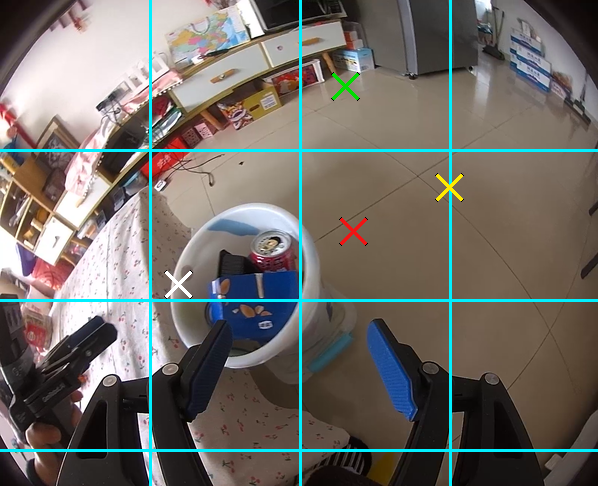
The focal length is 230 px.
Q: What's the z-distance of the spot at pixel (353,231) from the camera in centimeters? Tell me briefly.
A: Measured from the camera, the spot at pixel (353,231) is 56.6 cm away.
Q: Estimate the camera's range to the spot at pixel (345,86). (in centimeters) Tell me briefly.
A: The distance between the lens and the spot at pixel (345,86) is 93.1 cm.
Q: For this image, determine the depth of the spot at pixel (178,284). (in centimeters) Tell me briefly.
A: The spot at pixel (178,284) has a depth from the camera of 26.1 cm.
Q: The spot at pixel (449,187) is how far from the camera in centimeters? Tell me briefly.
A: The camera sees the spot at pixel (449,187) at a depth of 53.9 cm.
